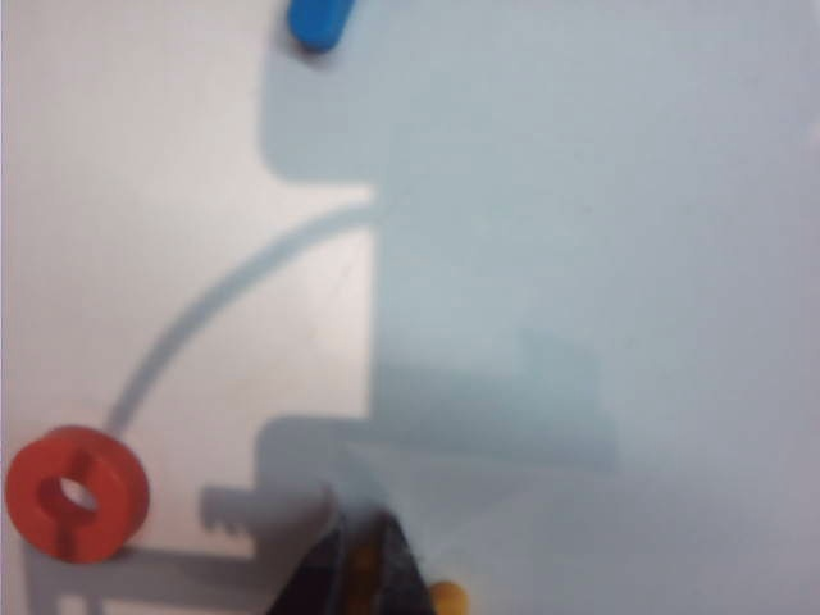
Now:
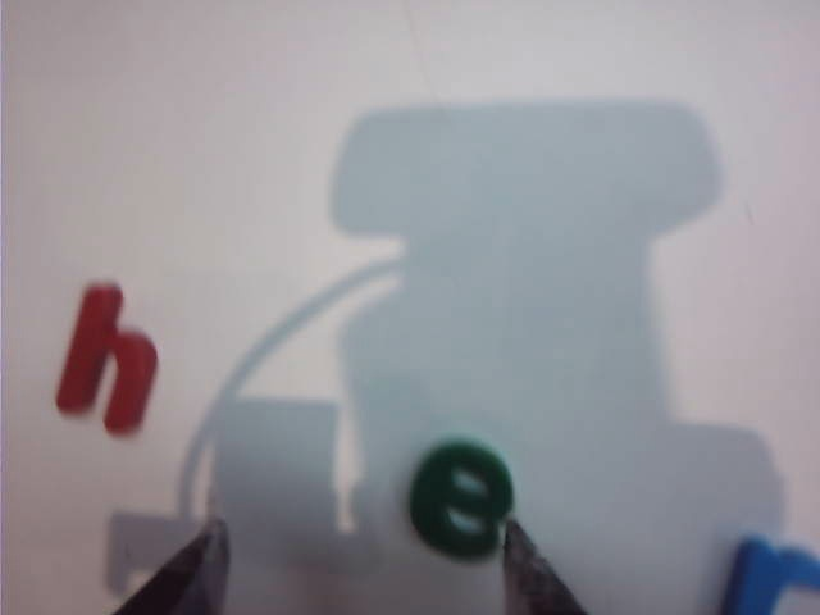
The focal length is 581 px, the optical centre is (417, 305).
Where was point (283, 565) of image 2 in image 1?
out of view
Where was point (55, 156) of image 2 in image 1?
out of view
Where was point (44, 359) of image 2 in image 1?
out of view
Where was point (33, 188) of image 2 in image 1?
out of view
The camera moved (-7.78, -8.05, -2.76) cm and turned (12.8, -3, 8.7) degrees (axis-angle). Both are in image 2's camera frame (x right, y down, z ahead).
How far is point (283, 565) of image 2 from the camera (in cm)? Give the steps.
Same point in image 1: out of view, so can't triangulate
Depth by eye ≈ 13.4 cm
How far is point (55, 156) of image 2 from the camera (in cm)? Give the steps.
Same point in image 1: out of view, so can't triangulate
Depth by eye ≈ 14.4 cm
